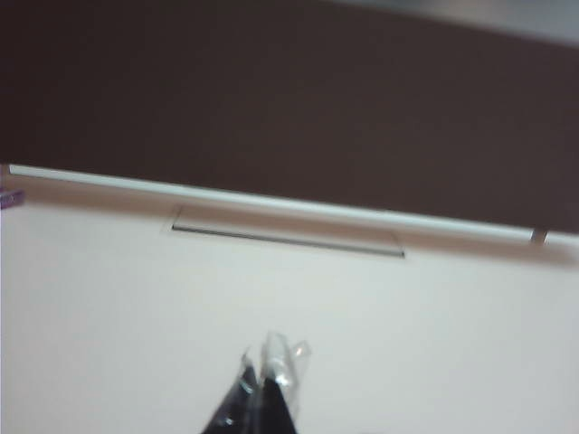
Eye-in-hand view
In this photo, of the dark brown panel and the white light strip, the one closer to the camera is the dark brown panel.
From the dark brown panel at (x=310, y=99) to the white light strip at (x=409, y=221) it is 30.7 centimeters.
